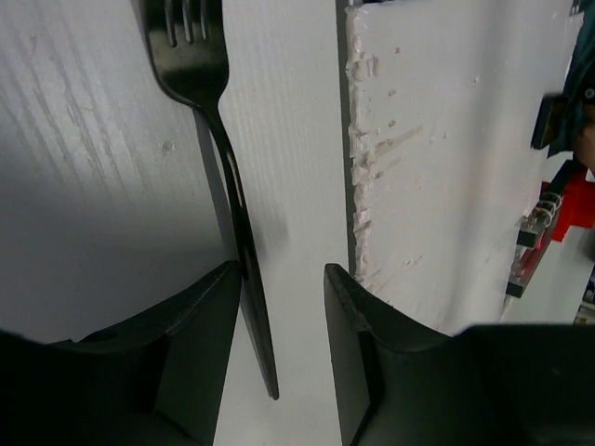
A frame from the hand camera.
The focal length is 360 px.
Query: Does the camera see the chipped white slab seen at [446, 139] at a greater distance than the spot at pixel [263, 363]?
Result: yes
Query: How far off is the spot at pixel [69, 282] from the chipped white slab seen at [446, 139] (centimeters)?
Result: roughly 26.7 cm
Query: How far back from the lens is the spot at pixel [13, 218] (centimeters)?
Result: About 8.8 cm from the camera.
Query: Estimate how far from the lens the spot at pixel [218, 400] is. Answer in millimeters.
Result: The spot at pixel [218, 400] sits about 121 mm away.
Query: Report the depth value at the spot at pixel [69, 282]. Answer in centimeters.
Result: 10.2 cm, roughly.
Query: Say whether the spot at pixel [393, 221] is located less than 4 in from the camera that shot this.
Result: no
